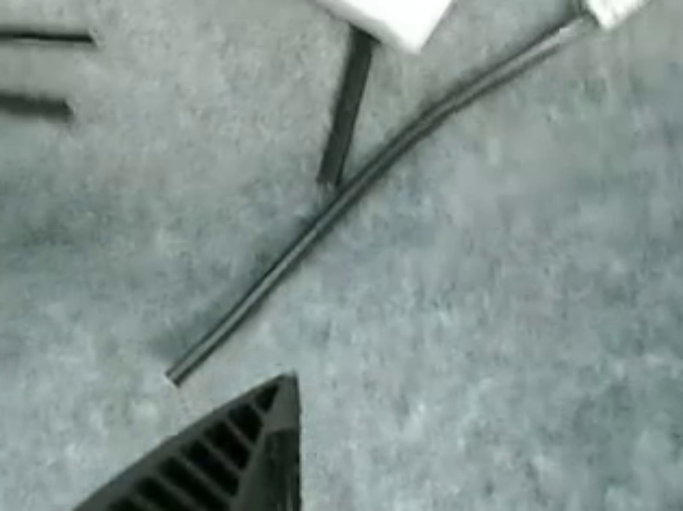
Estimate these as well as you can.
> camera to the point at (363, 488) distance pls
A rough figure will do. Tell me briefly.
The camera sees the point at (363, 488) at a depth of 23 centimetres.
> Distance of the point at (658, 434) from the lens? A rough figure will do. Tell me briefly.
Along the camera's viewing axis, the point at (658, 434) is 22 centimetres out.
> Depth reading at the point at (475, 496)? A rough figure will do. Tell me briefly.
The point at (475, 496) sits 22 centimetres from the camera.
